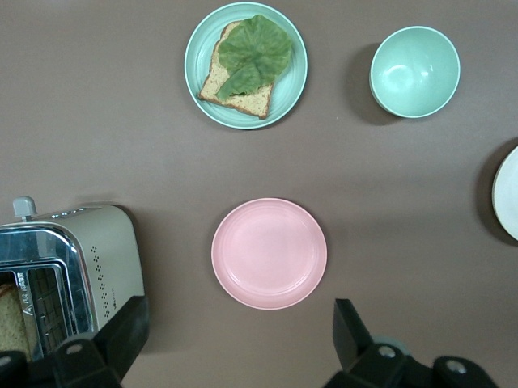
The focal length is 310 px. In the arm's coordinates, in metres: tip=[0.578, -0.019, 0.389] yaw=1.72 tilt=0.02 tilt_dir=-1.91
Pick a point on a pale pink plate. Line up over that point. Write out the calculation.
Pale pink plate: pixel (269, 252)
Spot straight below the gripper: (260, 215)
Gap right in the picture ≈ 0.014 m
Gap up in the picture ≈ -0.066 m
Picture right, in the arm's axes = (cos(yaw), sin(yaw)) = (cos(1.72), sin(1.72)) = (-0.149, 0.989)
Picture up, in the arm's axes = (-sin(yaw), cos(yaw)) = (-0.989, -0.149)
Move = gap right × picture right + gap up × picture up = 0.014 × (-0.149, 0.989) + (-0.066) × (-0.989, -0.149) = (0.063, 0.024) m
Target = tip + move = (0.578, -0.019) + (0.063, 0.024) = (0.641, 0.005) m
Length of the move = √(0.063² + 0.024²) = 0.067 m
Lined up before the move (within 0.02 m)? 0.067 ≥ 0.02, so no
